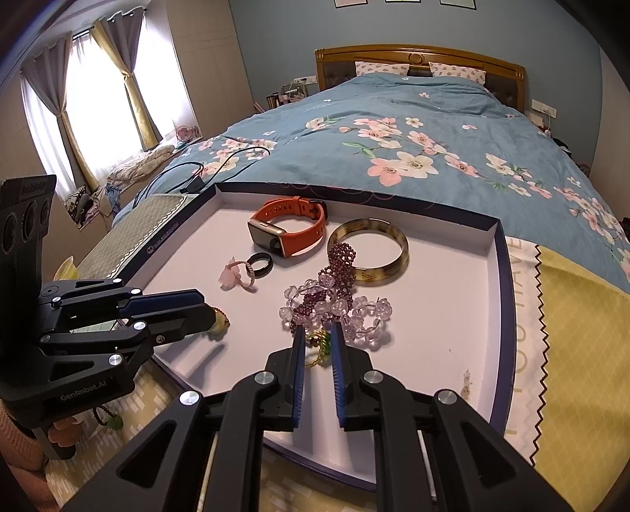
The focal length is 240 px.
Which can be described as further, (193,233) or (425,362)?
(193,233)

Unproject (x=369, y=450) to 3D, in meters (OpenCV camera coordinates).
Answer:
(0.027, 0.089, 0.095)

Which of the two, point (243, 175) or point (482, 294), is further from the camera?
point (243, 175)

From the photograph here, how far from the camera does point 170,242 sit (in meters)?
0.22

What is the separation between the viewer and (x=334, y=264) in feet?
0.54

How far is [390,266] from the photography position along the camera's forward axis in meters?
0.16

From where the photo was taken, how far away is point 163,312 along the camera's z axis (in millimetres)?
117

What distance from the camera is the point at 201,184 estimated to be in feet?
2.02

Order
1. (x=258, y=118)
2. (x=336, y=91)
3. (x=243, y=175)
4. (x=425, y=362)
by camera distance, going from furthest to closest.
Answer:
(x=336, y=91) → (x=258, y=118) → (x=243, y=175) → (x=425, y=362)

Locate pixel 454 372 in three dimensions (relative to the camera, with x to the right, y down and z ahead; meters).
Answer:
(0.079, 0.057, 0.113)

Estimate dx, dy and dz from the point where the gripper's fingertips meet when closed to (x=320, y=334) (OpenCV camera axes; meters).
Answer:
(0.001, 0.000, 0.011)

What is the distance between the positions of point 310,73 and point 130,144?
75.25 inches

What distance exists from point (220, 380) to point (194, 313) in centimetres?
4.5

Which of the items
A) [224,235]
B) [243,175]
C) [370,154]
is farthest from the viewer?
[243,175]

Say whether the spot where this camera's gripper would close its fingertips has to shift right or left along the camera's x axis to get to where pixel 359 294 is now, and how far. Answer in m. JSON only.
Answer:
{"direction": "right", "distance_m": 0.028}

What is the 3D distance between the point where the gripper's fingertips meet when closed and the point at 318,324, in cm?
1.6

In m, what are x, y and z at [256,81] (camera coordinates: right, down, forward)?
(-0.683, -2.168, 2.042)

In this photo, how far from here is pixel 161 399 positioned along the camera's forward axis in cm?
12.6

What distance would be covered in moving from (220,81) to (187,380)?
9.176 ft

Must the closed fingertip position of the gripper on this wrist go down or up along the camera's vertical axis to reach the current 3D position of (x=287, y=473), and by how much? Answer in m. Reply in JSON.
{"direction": "down", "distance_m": 0.067}

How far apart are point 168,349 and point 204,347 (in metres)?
0.03

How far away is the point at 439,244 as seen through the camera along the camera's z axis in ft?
0.59

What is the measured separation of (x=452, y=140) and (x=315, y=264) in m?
0.68

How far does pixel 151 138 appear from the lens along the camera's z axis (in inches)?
66.55

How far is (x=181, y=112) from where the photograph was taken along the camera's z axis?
1764mm

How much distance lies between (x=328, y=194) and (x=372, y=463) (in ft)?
0.67

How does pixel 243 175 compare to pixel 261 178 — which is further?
pixel 243 175
